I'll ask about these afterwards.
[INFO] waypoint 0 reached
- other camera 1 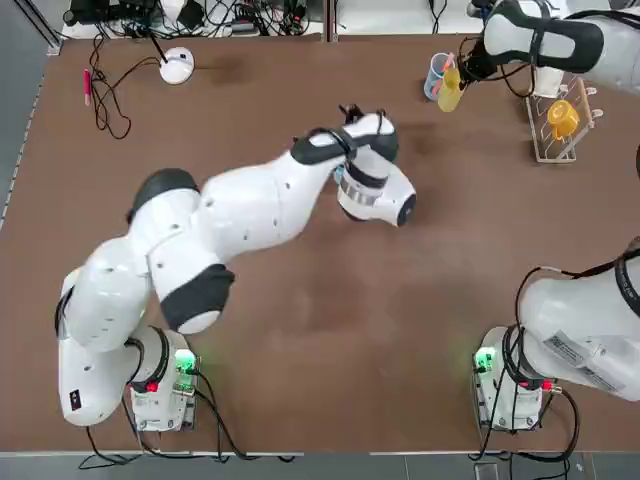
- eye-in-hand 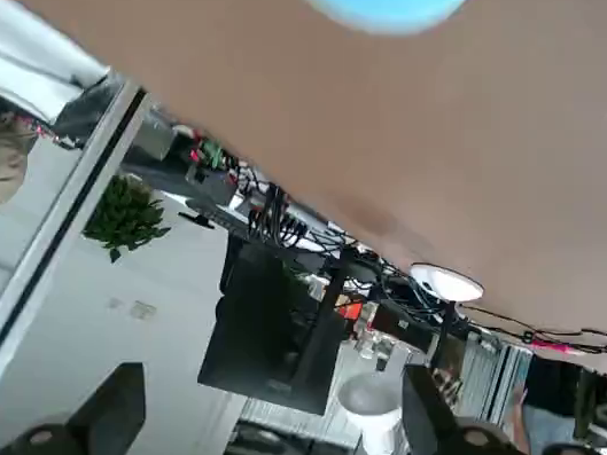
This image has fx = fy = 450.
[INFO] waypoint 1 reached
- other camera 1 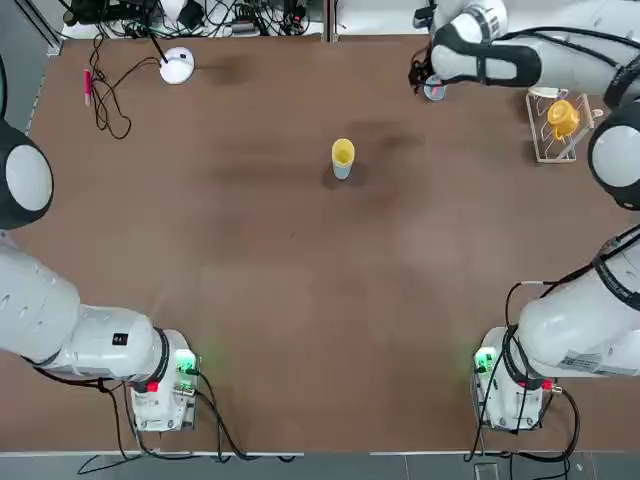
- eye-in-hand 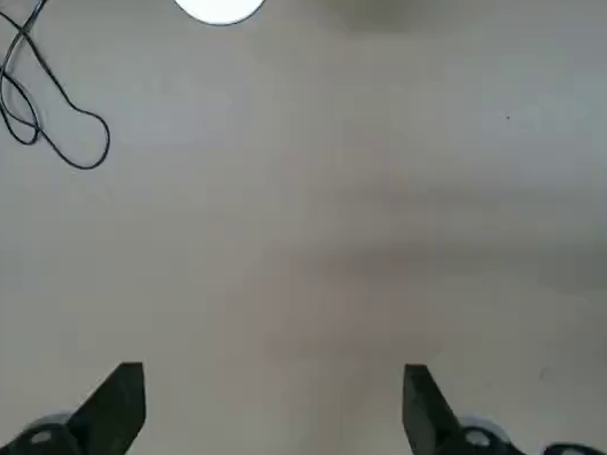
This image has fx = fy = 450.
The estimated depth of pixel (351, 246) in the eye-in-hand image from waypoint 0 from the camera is 98.1 cm.
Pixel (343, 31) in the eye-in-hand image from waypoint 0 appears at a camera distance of 33.1 cm.
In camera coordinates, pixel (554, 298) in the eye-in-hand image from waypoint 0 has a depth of 70.6 cm.
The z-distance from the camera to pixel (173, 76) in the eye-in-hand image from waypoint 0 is 51.7 cm.
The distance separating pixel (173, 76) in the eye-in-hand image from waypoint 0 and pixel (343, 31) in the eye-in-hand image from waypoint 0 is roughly 26.1 cm.
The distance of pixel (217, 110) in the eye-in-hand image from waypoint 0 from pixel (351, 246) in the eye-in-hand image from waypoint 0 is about 50.9 cm.
